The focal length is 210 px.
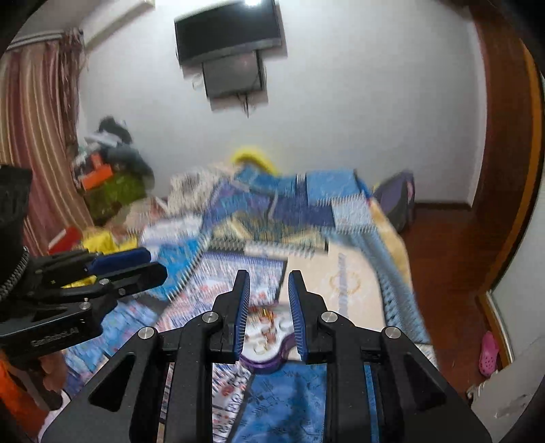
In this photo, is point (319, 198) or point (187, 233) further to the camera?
point (319, 198)

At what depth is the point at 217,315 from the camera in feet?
0.25

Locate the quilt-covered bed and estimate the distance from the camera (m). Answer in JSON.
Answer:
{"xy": [344, 283], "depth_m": 0.320}

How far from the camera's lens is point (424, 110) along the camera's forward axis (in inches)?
40.51

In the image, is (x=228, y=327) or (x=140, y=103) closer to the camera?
(x=228, y=327)

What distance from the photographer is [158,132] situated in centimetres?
145.2

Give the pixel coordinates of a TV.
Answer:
[231, 30]

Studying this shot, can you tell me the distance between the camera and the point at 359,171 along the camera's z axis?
1405 mm

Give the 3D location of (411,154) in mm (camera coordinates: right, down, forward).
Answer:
(1105, -531, 1242)

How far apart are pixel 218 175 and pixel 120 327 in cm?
63.1

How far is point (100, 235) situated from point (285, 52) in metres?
1.46

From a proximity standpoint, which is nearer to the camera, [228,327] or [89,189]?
[228,327]

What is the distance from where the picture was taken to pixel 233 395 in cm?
18.5

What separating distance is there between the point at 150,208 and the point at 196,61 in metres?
1.03

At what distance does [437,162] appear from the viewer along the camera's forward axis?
1.21 meters

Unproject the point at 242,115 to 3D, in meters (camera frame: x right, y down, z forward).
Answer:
(-0.155, -0.766, 1.318)

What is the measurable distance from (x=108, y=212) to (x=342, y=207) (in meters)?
1.70

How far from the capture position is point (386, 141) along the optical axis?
4.061ft

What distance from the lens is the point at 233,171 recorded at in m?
0.87
